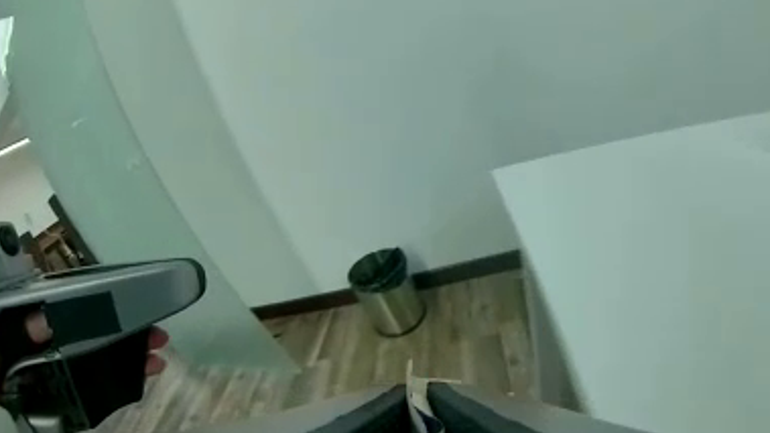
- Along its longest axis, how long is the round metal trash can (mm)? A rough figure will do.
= 367
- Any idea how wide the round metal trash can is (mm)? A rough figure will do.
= 217
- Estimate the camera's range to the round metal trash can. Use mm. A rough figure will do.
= 1118
